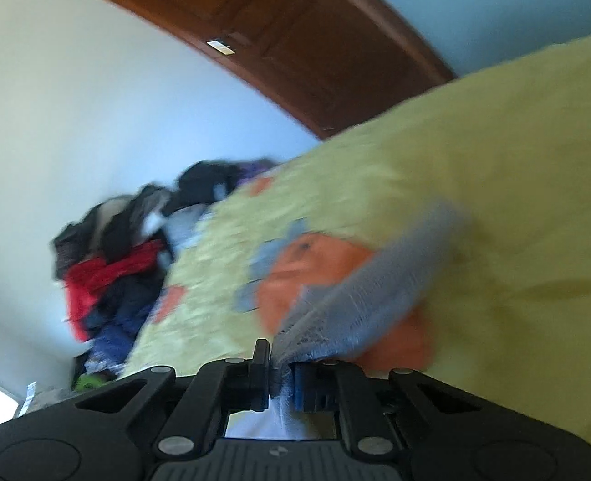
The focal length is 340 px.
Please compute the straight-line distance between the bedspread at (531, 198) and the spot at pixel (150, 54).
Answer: 2.08 metres
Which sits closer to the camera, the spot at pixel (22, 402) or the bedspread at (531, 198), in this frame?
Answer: The bedspread at (531, 198)
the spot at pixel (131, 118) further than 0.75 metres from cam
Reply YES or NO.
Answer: YES
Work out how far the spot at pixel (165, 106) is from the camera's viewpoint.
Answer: 1.75 metres
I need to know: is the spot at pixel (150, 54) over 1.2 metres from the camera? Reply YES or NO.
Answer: YES
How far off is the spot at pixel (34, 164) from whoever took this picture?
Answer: 1.71 metres
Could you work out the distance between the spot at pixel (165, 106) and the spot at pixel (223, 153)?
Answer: 0.45 metres
